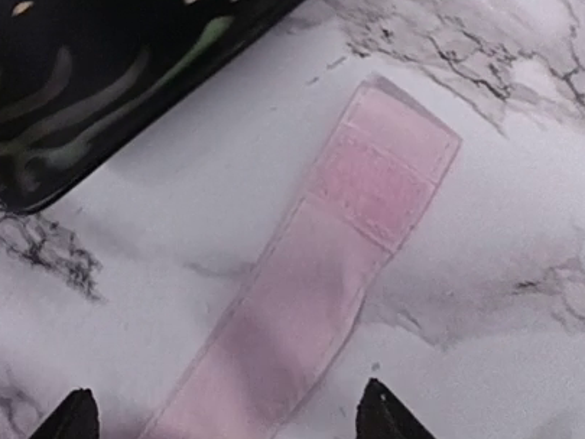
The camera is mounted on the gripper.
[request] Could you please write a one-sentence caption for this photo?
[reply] A strip of fabric with stitched edges lies on a marbled surface beside a shiny dark object.
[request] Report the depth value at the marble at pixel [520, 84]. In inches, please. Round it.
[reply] 5
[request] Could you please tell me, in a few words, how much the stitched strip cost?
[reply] Can't tell from the photo.
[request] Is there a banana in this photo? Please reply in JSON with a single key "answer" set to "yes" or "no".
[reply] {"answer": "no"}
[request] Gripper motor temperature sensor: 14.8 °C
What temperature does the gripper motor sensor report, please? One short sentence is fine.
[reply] The gripper motor temperature sensor reports 14.8 °C.
